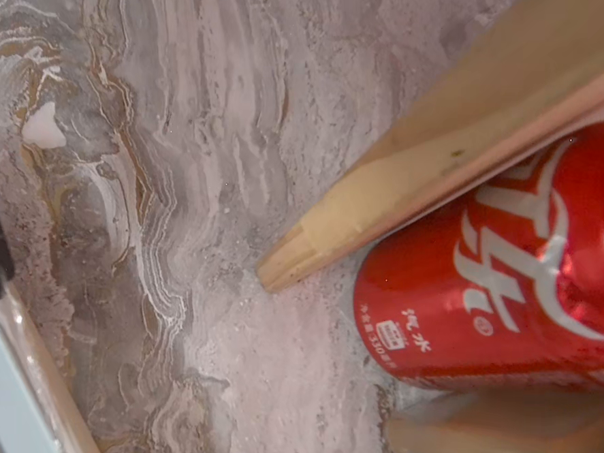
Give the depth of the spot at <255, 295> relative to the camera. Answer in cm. 20.2 centimetres
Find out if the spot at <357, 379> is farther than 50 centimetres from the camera no
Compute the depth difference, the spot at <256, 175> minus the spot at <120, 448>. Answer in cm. 5.7 centimetres
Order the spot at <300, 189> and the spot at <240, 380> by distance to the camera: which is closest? the spot at <240, 380>
